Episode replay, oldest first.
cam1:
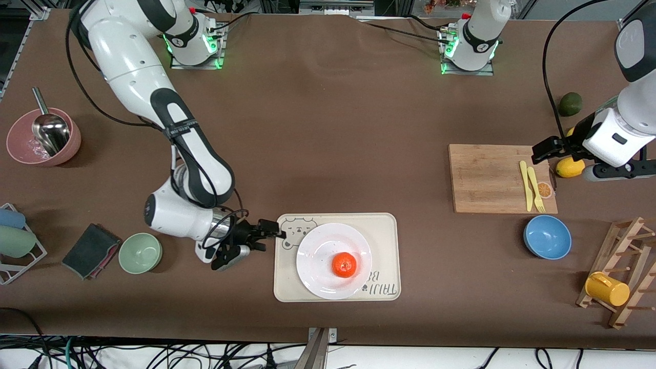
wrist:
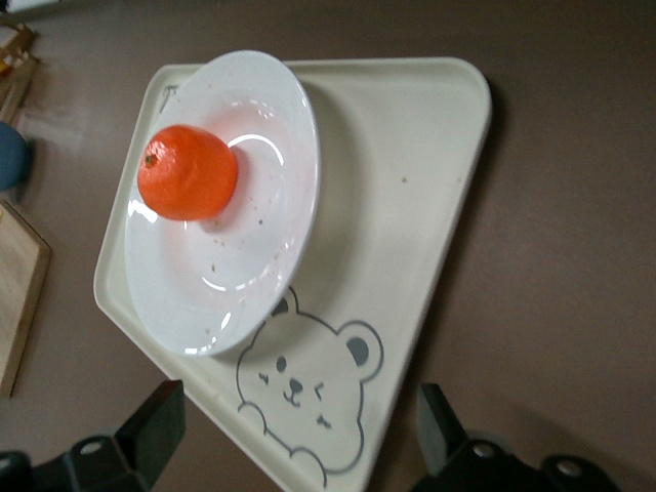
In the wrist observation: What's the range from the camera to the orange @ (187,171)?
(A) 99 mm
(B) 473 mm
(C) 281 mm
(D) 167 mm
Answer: (C) 281 mm
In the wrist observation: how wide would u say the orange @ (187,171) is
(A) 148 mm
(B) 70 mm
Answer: (B) 70 mm
